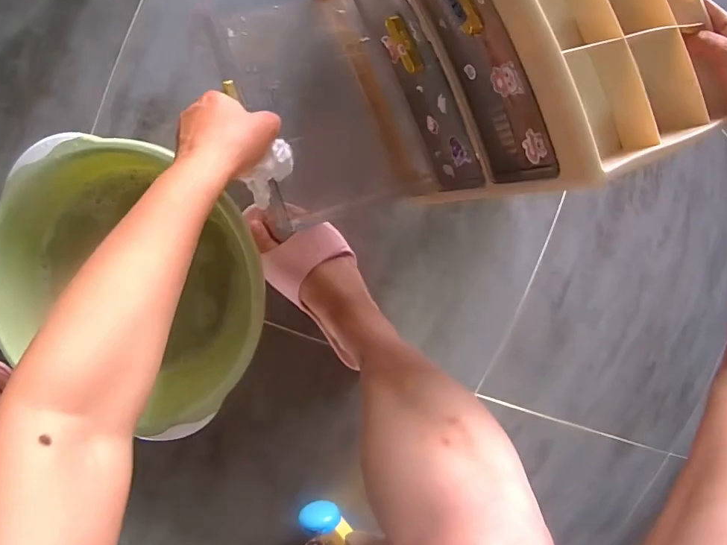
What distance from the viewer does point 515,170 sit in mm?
307

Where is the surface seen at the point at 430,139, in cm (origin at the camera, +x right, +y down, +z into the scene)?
(6.1, -11.3, 38.8)

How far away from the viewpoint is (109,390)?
19.7cm

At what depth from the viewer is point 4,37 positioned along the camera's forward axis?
0.406 metres

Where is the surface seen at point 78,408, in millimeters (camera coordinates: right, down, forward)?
(-131, 66, 179)

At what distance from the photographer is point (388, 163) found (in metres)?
0.491

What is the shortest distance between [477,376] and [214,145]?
49.0 centimetres

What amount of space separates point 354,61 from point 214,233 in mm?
248

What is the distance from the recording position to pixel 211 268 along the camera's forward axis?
503 mm

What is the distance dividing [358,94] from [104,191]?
0.305 m

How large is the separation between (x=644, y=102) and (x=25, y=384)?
0.387m

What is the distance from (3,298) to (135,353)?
0.319 m

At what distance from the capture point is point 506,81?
0.268 m

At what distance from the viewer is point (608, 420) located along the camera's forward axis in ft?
2.268

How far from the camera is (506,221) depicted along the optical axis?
59.7cm

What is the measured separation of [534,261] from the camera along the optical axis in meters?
0.610

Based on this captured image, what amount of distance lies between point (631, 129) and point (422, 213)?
0.323m

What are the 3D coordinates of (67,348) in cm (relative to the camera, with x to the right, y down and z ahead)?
(-13.8, 3.7, 18.3)
